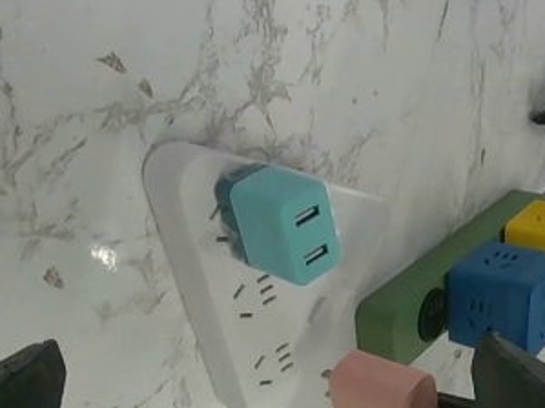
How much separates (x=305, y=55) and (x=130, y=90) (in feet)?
0.389

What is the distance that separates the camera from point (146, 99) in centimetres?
31.4

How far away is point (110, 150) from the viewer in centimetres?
30.3

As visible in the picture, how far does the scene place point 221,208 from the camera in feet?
1.009

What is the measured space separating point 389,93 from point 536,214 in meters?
0.181

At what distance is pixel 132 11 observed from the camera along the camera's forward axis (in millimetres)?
303

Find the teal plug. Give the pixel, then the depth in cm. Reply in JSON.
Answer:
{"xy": [287, 228], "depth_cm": 27.6}

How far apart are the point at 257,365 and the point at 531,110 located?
0.403 meters

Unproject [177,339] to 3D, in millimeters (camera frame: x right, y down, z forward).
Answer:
(-46, 66, 345)

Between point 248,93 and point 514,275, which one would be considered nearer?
point 248,93

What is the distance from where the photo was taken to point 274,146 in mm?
380

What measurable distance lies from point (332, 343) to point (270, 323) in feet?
0.371

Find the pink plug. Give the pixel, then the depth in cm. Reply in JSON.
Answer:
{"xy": [381, 394], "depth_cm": 31.5}

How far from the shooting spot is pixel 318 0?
39.3 cm

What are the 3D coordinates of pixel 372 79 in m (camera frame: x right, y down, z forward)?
(0.061, -0.075, 0.440)

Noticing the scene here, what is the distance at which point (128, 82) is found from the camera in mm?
305

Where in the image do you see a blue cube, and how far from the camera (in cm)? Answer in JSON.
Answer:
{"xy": [503, 294], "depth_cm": 45.7}

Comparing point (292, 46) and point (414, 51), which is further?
point (414, 51)

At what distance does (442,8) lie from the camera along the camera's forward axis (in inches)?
19.36

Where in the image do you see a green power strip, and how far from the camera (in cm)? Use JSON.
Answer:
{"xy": [409, 306], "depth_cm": 45.7}
